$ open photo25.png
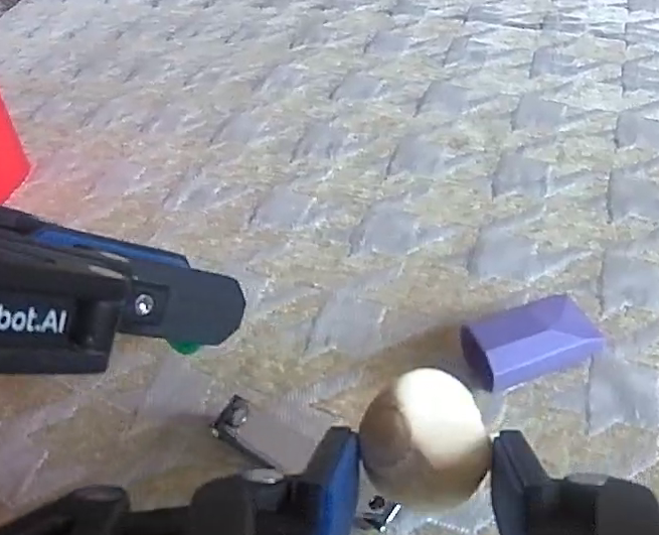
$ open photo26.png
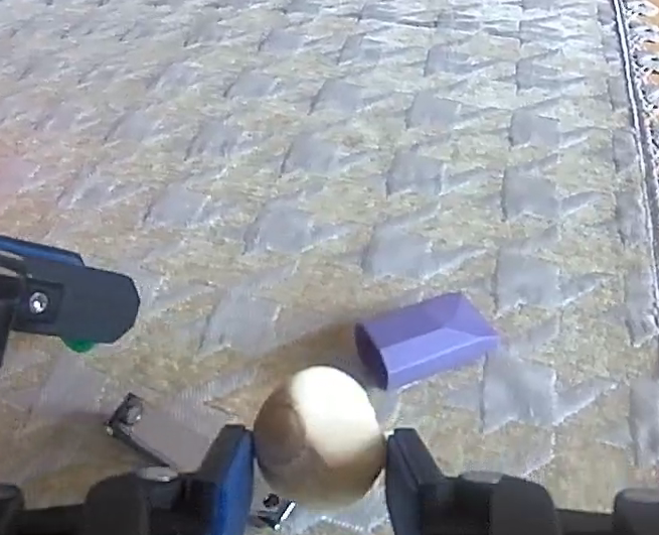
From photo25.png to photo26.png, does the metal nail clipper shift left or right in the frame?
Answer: Left.
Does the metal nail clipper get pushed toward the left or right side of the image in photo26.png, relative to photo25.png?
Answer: Left.
